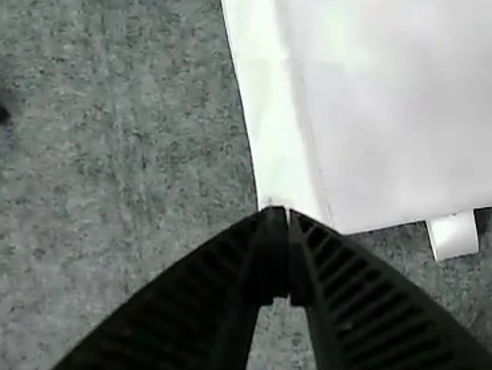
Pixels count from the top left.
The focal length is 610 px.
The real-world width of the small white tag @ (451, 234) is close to 1.5 cm.
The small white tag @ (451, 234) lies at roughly 18.9 cm from the camera.
